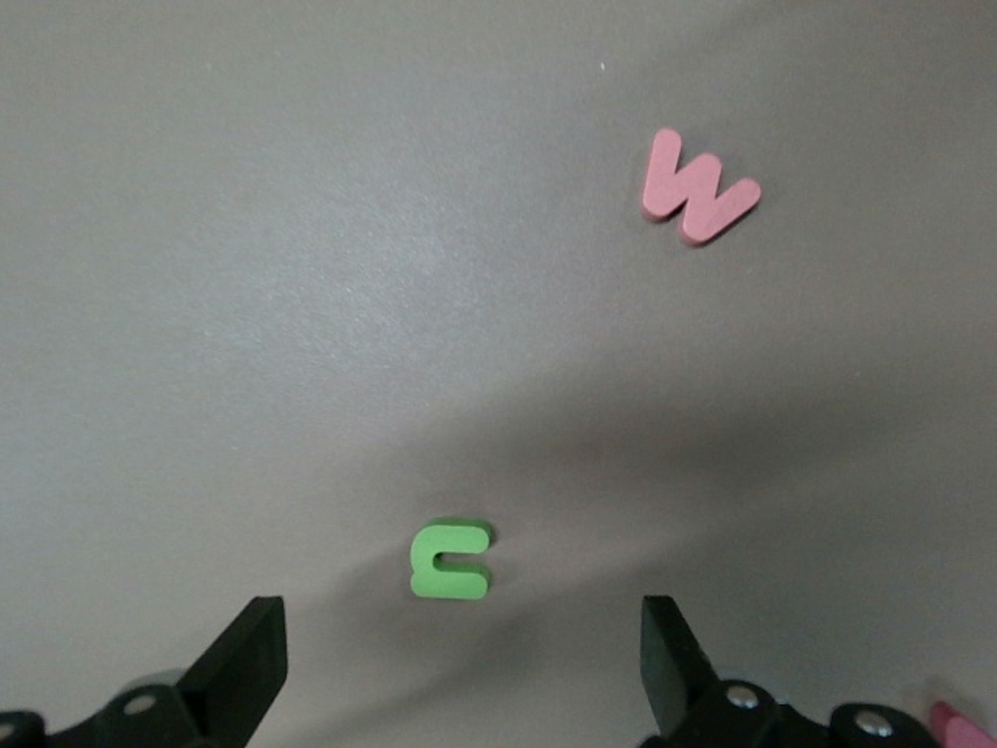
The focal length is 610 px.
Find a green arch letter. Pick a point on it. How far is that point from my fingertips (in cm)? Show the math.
Where the fingertips would meet: at (465, 609), depth ≈ 16.4 cm
Green arch letter: at (438, 577), depth ≈ 18.5 cm
Ahead = object depth − fingertip depth = 18.5 − 16.4 = 2.1 cm
Right of the fingertips ≈ -1.0 cm
Down from the fingertips ≈ -0.2 cm
Distance = √(ahead² + right² + down²) = √(2.1² + (-1.0)² + (-0.2)²) = 2.3 cm
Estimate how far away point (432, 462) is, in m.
0.190
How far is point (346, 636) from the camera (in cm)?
19.4
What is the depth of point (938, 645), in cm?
18.8
